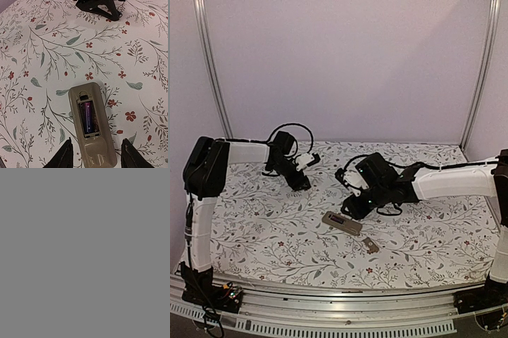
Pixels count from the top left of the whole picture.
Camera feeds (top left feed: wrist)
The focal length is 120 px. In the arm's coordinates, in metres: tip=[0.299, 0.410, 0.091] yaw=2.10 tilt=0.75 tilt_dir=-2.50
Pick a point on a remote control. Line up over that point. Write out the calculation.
Remote control: pixel (93, 147)
Where the gripper would land: (101, 135)
Offset right in the picture ≈ -0.012 m
Offset up in the picture ≈ -0.017 m
Picture right, in the arm's axes = (cos(yaw), sin(yaw)) = (cos(2.10), sin(2.10)) = (-0.505, 0.863)
Picture up, in the arm's axes = (-sin(yaw), cos(yaw)) = (-0.863, -0.505)
Move = offset right × picture right + offset up × picture up = -0.012 × (-0.505, 0.863) + (-0.017) × (-0.863, -0.505) = (0.021, -0.002) m
New position = tip + move = (0.299, 0.410) + (0.021, -0.002) = (0.320, 0.408) m
Length of the move = √(0.021² + (-0.002)²) = 0.021 m
Already lined up (within 0.02 m)? 0.021 ≥ 0.02, so no
